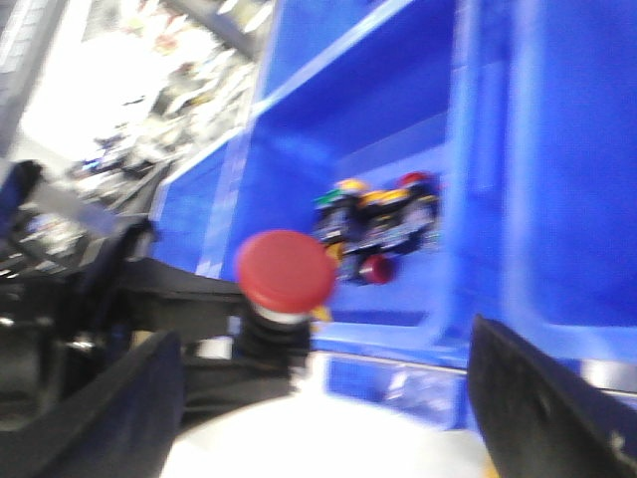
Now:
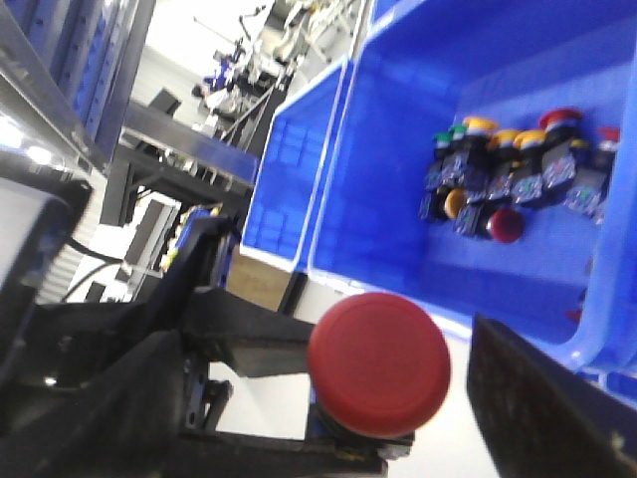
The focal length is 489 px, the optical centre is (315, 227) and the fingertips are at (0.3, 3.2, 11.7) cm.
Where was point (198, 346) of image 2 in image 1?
[130, 305]
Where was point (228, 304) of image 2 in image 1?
[157, 269]
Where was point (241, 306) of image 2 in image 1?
[168, 271]
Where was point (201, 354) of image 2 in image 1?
[130, 317]
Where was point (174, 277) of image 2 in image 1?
[106, 255]
